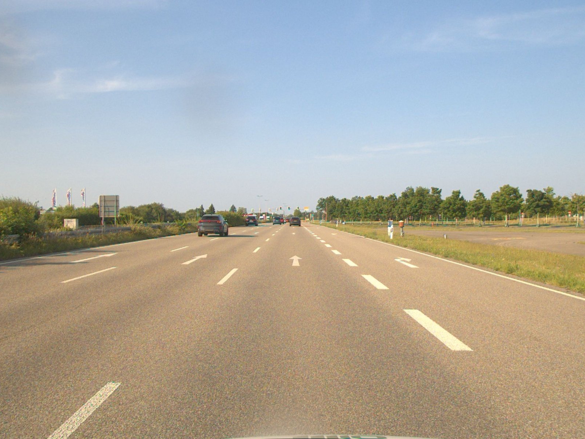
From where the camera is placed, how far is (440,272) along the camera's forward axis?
16.4 meters

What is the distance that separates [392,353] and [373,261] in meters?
13.8

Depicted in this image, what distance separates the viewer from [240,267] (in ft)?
57.4

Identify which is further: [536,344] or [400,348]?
[536,344]

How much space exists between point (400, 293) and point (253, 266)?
7029 mm

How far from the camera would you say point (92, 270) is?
16146 mm

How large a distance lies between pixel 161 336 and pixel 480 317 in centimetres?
485

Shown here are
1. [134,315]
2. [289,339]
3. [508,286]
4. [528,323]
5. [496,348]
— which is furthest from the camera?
[508,286]

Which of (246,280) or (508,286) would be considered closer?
(508,286)

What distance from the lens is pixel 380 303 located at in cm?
1042

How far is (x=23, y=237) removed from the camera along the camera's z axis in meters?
22.5

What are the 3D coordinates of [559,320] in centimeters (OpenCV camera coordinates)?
(410, 148, 894)

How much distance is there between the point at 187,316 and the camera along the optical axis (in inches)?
357

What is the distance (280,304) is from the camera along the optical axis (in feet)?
33.6

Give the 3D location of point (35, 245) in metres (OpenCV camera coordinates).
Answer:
(-9.66, 0.93, 22.44)

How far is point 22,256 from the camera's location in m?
20.7

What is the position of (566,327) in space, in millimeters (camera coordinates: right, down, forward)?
(3803, 1435, 8117)

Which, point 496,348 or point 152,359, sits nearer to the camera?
point 152,359

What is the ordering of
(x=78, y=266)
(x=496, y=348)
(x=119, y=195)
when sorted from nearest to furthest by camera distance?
(x=496, y=348) → (x=78, y=266) → (x=119, y=195)

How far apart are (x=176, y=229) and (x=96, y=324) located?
1497 inches

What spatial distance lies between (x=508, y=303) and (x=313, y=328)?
439 centimetres

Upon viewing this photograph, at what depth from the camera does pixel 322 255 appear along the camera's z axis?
23.6 metres

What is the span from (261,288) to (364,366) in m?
6.58
